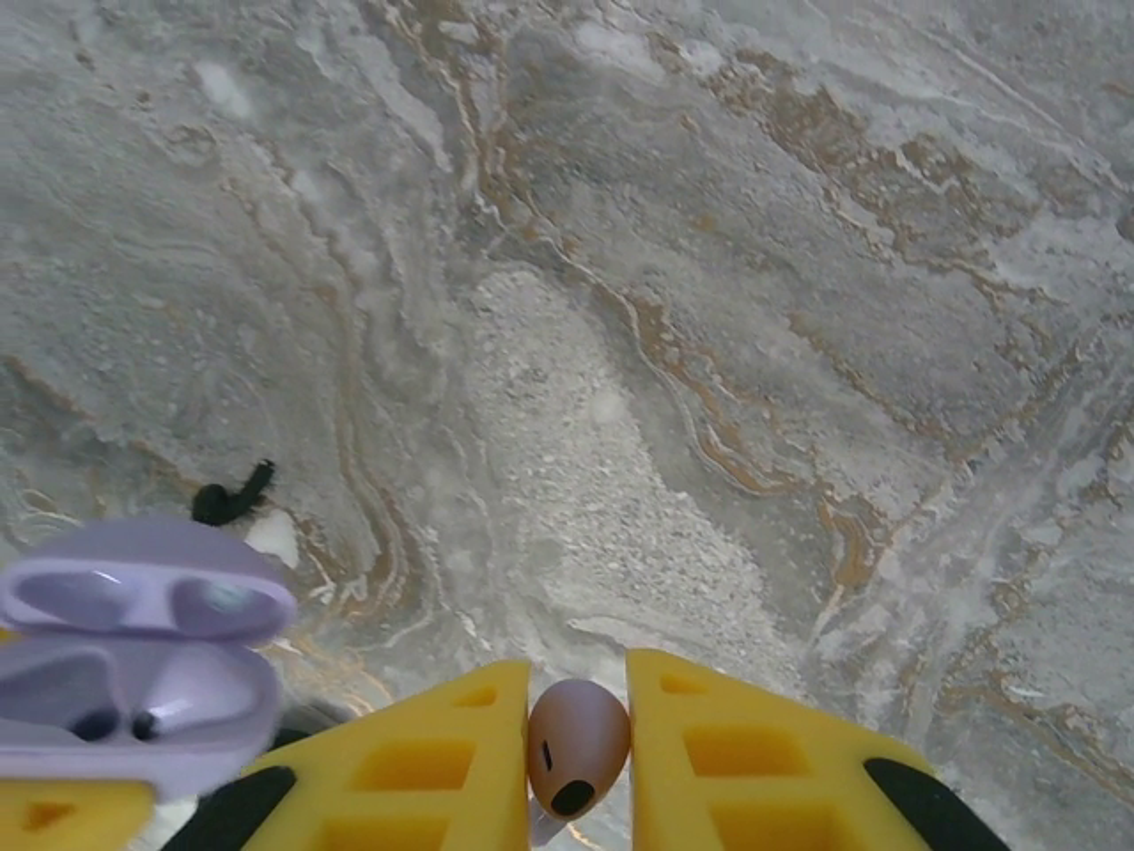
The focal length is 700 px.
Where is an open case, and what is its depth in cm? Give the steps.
Location: (144, 648)
Edges: (147, 518), (147, 782)
Size in the image = 782 - 518 = 264 px
Real size ≈ 4.7 cm
Distance = focal length * real size / size in the image = 700 * 4.7 / 264 = 12.5 cm
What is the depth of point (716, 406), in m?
0.237
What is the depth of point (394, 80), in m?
0.267
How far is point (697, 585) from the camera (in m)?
0.229
